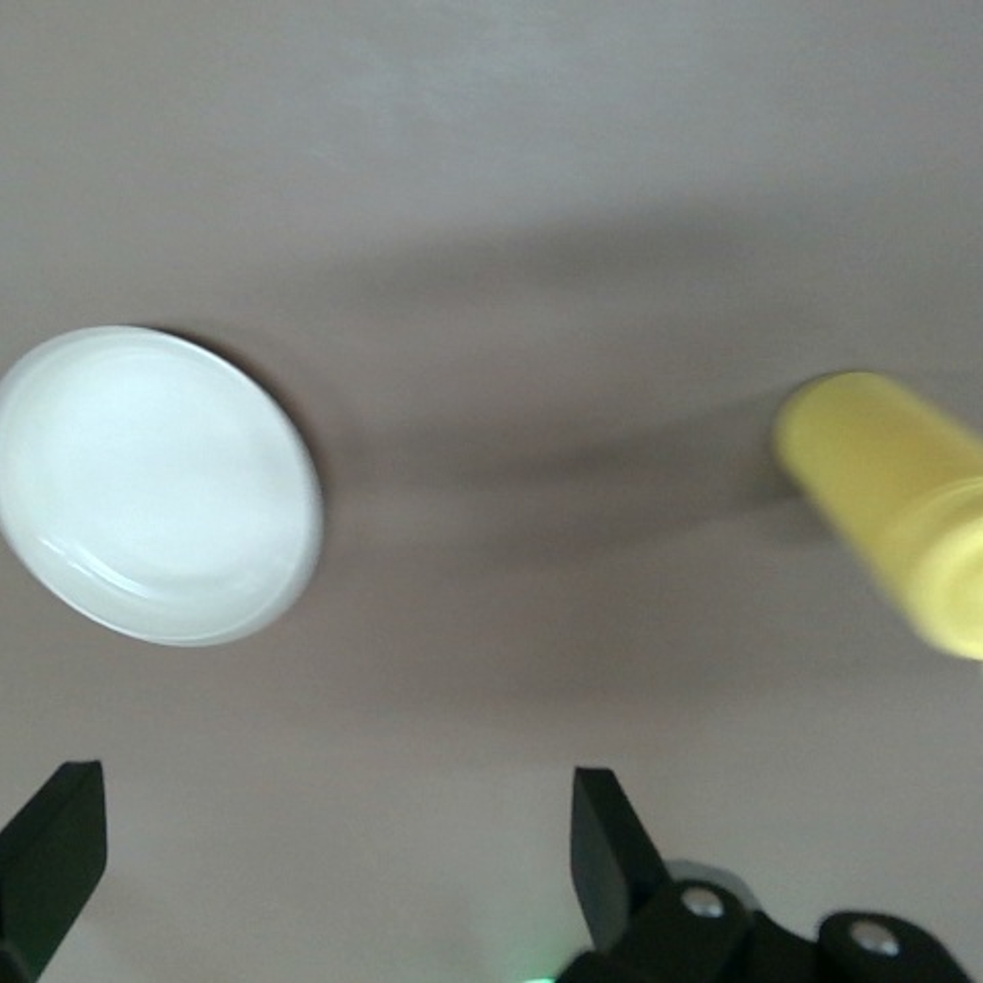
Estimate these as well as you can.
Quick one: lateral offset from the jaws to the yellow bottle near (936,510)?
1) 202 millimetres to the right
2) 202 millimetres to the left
1) 202 millimetres to the right

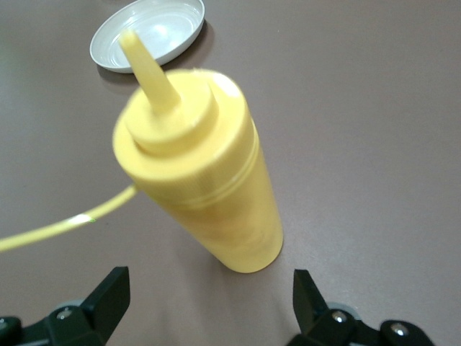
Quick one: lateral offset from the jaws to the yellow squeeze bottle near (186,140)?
7 millimetres to the left.

